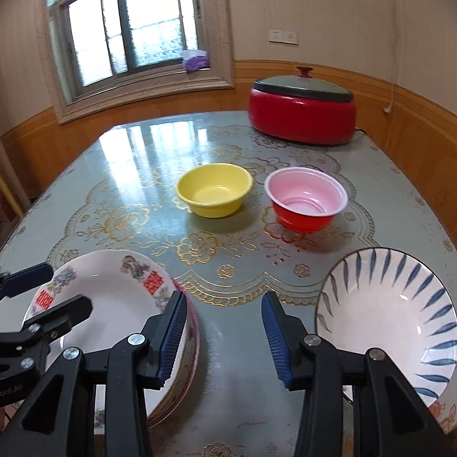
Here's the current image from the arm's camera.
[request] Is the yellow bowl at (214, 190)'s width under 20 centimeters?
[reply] yep
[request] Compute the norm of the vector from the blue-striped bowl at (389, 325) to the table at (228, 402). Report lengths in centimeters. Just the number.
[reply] 18.0
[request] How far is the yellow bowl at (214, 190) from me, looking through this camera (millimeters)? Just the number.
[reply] 352
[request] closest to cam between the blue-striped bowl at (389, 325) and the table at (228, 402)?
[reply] table
